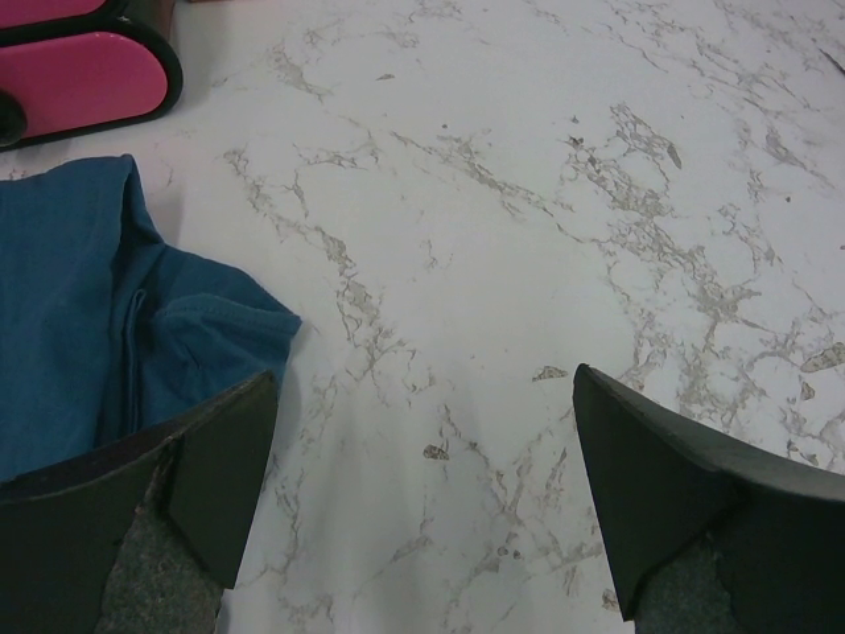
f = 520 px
how far forward along the gripper's axis is the cloth @ [127, 329] relative to the finger tips
Measure in millimetres.

54

Which way is the cloth @ [127, 329], left or right of the gripper jaws?

left

